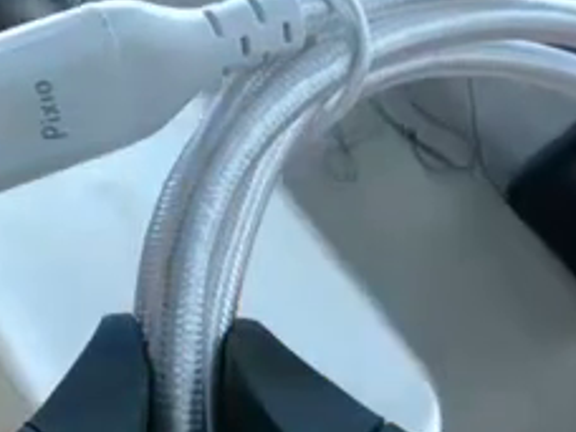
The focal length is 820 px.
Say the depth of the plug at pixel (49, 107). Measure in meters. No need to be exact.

0.11 metres

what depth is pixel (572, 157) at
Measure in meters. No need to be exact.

2.48 metres

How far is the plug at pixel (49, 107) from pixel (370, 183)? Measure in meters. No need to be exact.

2.22 metres

